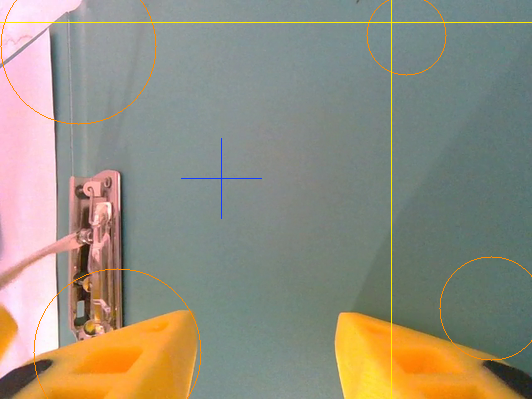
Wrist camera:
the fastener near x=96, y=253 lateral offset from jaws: left 8.5cm
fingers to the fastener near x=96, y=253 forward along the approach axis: 6.4cm
